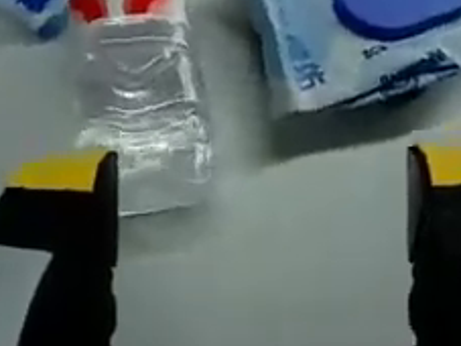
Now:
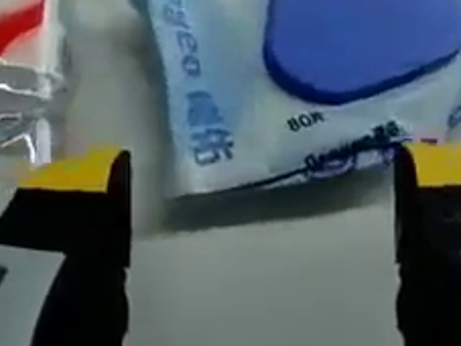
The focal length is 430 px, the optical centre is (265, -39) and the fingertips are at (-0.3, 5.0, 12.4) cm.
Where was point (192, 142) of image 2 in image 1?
[294, 72]
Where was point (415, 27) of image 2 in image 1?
out of view
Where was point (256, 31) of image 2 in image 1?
out of view
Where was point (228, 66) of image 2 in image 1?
[310, 15]
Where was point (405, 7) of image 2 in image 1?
out of view
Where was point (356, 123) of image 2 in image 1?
[413, 51]
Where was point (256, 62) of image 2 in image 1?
[329, 12]
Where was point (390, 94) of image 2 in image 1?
[434, 32]
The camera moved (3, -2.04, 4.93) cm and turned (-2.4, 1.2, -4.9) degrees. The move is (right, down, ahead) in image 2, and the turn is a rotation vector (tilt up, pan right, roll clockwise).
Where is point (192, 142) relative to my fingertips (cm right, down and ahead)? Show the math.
In image 1: (294, 72)
Lens distortion: too large to triangulate
Depth by eye: about 13.4 cm
Right of the camera: about -2.4 cm
Down from the camera: about 6.0 cm
From the fingertips = (right, down, depth) - fingertips = (-2.4, 6.0, 13.4) - (-0.3, 5.0, 12.4) = (-2.1, 1.0, 1.0) cm
Between the fingers? maybe
